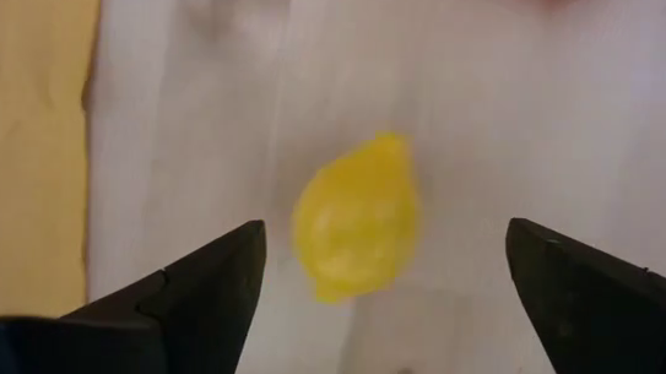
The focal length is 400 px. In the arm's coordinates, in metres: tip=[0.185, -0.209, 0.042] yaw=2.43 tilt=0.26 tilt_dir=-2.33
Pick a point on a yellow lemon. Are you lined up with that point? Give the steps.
Yellow lemon: pixel (356, 216)
Going straight down, the gripper lands at: (369, 220)
Gap right in the image ≈ -0.005 m
Gap up in the image ≈ 0.001 m
Image right, in the arm's axes = (cos(yaw), sin(yaw)) = (cos(2.43), sin(2.43)) = (-0.757, 0.653)
Image up, in the arm's axes = (-sin(yaw), cos(yaw)) = (-0.653, -0.757)
Move = gap right × image right + gap up × image up = -0.005 × (-0.757, 0.653) + 0.001 × (-0.653, -0.757) = (0.003, -0.004) m
Goal = tip + move = (0.185, -0.209) + (0.003, -0.004) = (0.188, -0.213) m
Length of the move = √(0.003² + (-0.004)²) = 0.005 m
Lined up (within 0.02 m)? 0.005 < 0.02, so yes
